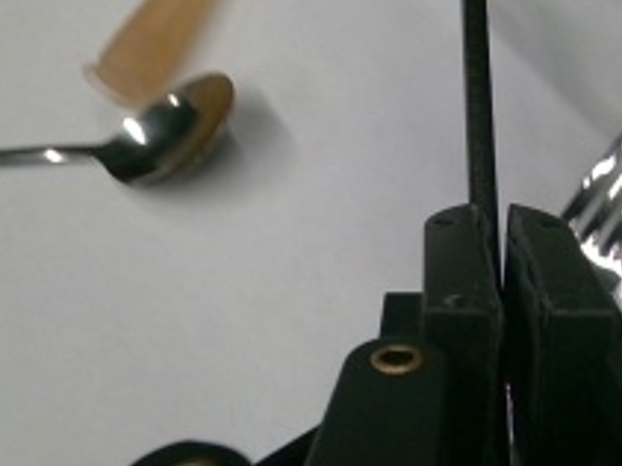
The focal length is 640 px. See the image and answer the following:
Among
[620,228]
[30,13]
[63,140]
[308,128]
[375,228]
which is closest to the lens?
[620,228]

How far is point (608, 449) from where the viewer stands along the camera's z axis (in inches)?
2.60

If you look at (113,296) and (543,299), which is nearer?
(543,299)

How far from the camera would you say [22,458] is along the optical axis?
0.568ft

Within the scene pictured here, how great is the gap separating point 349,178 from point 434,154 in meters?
0.03

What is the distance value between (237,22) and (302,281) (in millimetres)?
101

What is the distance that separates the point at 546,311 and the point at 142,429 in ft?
0.41

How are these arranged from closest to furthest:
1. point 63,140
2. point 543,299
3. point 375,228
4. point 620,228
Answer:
1. point 543,299
2. point 620,228
3. point 375,228
4. point 63,140

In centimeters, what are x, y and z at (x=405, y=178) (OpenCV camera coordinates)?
(2.7, -1.6, 18.1)

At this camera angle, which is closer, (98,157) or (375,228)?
(375,228)

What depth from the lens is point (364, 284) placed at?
0.557ft

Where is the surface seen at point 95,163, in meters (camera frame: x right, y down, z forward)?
(-0.065, -0.022, 0.211)

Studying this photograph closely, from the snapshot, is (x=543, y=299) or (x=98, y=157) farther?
(x=98, y=157)

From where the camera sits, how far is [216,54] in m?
0.22

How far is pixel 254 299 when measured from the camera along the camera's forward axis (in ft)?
0.58

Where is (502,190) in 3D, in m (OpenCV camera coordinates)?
(0.053, -0.012, 0.172)

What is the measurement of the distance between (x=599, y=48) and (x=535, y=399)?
0.487 ft

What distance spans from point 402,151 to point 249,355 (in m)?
0.07

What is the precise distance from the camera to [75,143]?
0.22m

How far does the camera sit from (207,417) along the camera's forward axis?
0.17m

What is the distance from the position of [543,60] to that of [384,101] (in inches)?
2.00

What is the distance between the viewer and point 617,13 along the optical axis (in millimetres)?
187

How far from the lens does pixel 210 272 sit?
0.18 meters
